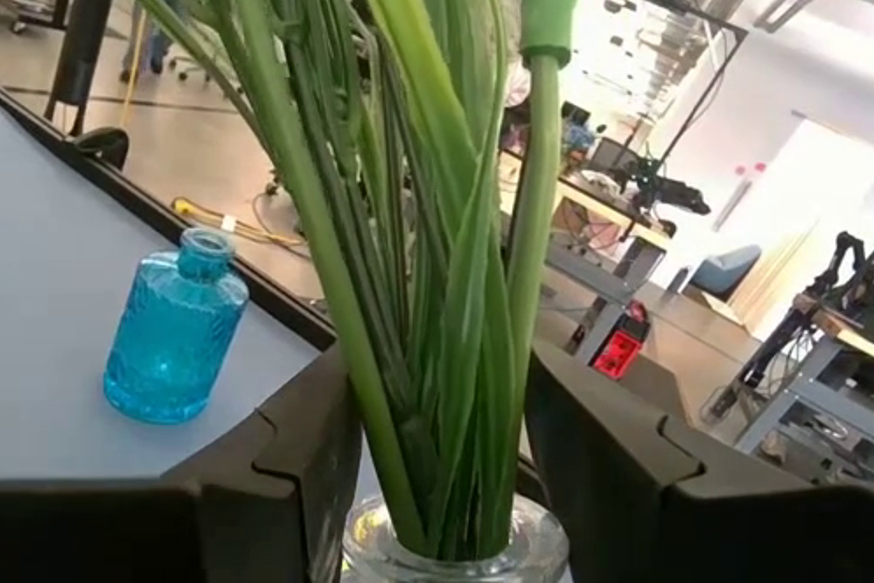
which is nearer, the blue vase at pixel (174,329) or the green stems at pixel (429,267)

The green stems.

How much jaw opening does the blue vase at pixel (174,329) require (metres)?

0.060 m.

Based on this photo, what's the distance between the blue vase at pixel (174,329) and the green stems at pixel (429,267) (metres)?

0.251 m.

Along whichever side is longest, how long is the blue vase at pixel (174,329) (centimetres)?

11.7 cm.

